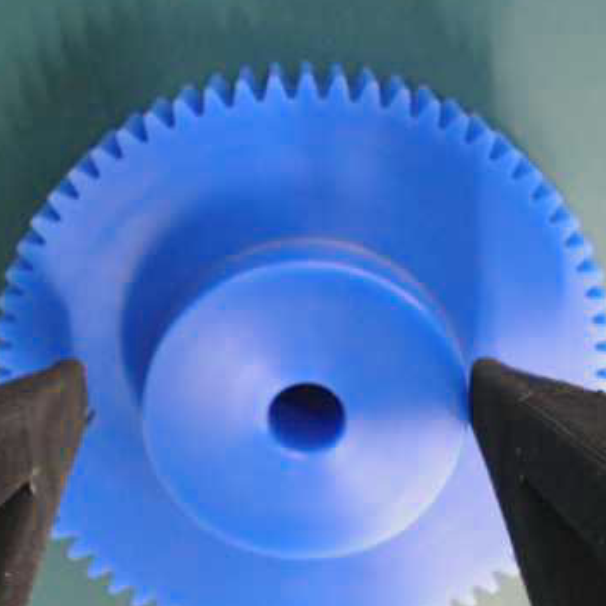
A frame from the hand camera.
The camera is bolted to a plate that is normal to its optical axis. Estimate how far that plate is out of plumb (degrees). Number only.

70

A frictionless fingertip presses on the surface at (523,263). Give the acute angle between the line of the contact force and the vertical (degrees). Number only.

6

